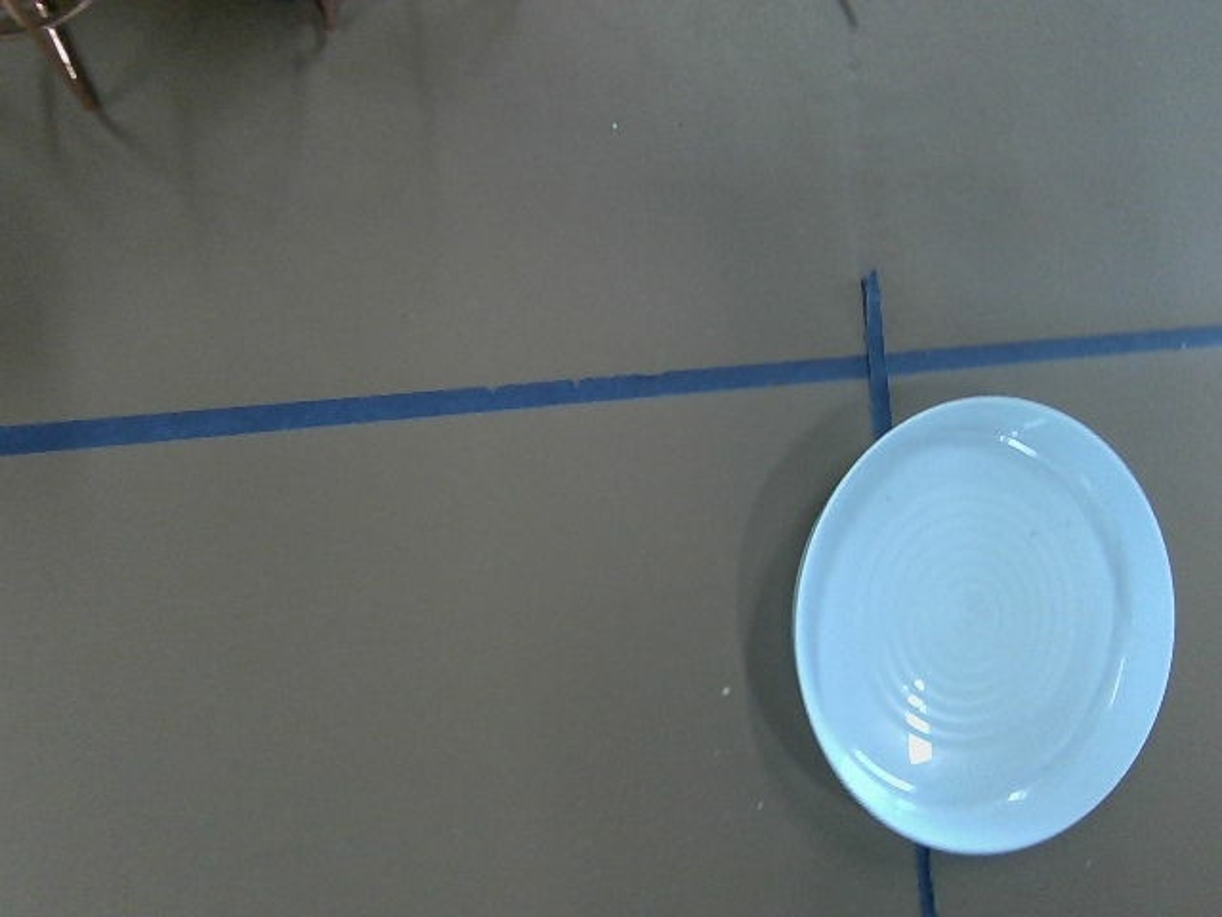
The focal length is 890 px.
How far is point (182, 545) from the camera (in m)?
0.311
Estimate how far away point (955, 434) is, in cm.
38.1
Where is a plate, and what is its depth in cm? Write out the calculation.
Location: (986, 600)
Edge pixels: (984, 398), (984, 853)
Size in the image = 853 - 398 = 455 px
Physical size: about 19.2 cm
Distance from the camera = focal length * physical size / size in the image = 890 * 19.2 / 455 = 37.6 cm
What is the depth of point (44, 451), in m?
0.300
